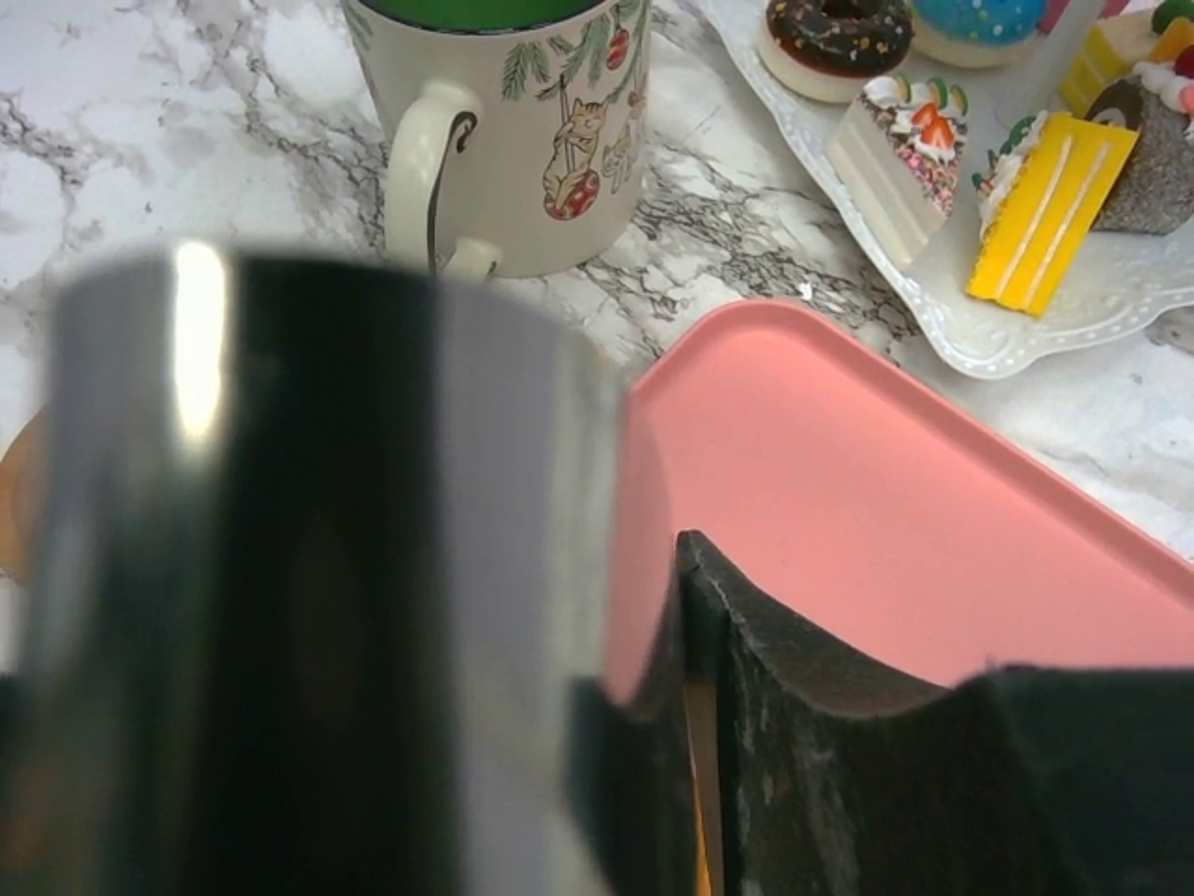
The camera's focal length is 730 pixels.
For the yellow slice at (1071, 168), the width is 3 cm.
